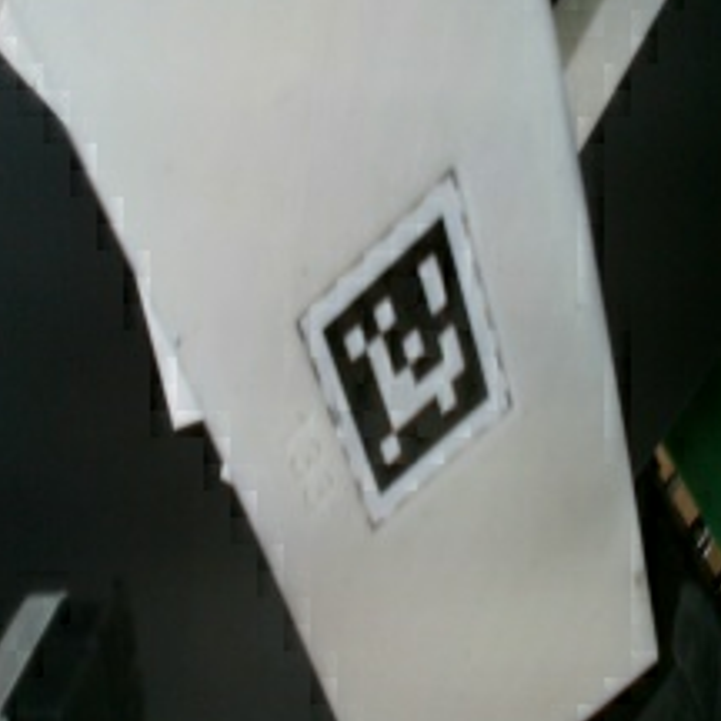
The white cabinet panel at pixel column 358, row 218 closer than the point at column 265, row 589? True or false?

True.

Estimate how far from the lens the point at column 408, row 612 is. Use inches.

3.7 inches.

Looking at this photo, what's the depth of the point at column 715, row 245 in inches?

10.9 inches.

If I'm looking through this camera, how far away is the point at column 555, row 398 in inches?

3.4 inches.

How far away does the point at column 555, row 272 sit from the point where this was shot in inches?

3.1 inches.

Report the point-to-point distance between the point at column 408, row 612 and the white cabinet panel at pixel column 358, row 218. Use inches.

1.7 inches.

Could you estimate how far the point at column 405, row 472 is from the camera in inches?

3.4 inches.

